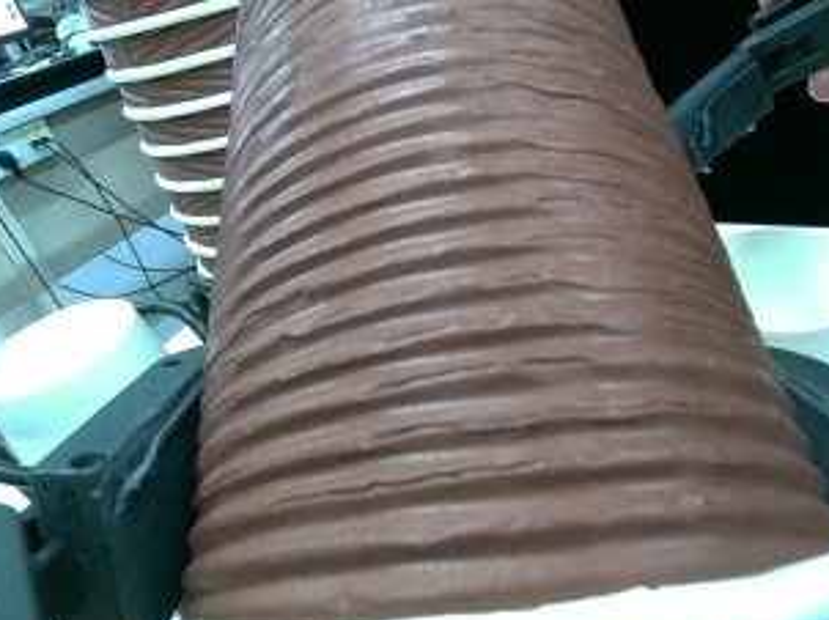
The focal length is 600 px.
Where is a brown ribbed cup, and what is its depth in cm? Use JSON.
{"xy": [498, 316], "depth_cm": 5.4}
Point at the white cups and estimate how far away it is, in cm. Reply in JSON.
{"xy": [64, 371], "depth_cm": 18.1}
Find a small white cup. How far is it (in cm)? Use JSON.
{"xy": [813, 281], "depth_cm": 25.3}
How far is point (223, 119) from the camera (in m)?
0.21
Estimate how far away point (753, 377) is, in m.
0.06
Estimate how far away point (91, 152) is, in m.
1.47
